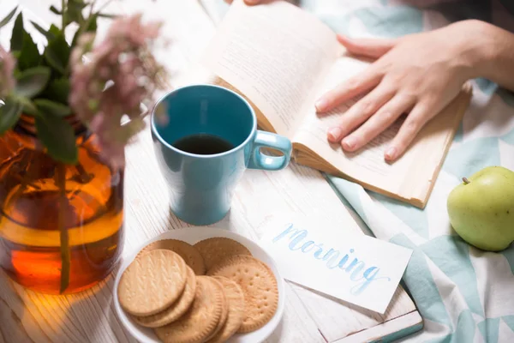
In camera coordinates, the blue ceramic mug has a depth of 73.8 cm.
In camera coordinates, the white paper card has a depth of 74.1 cm.
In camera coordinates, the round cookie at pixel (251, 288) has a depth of 68.4 cm.
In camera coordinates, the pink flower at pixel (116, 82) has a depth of 51.9 cm.
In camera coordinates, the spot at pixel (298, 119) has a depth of 84.8 cm.
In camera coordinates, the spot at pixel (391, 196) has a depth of 81.2 cm.
